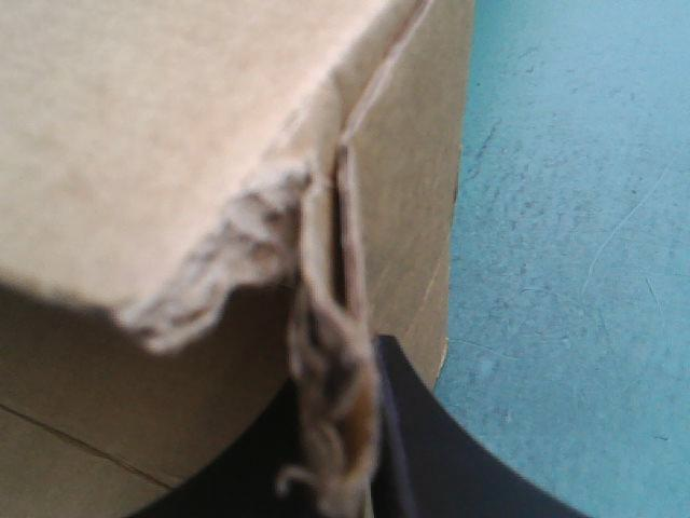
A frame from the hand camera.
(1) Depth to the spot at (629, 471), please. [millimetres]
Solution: 203 millimetres
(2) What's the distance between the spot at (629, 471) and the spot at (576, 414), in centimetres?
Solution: 2.6 centimetres
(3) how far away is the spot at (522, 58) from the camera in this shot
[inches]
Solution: 13.4 inches
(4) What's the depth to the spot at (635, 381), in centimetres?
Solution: 22.1 centimetres
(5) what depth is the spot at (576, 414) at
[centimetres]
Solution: 21.6 centimetres
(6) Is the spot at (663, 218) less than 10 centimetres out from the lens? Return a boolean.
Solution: false
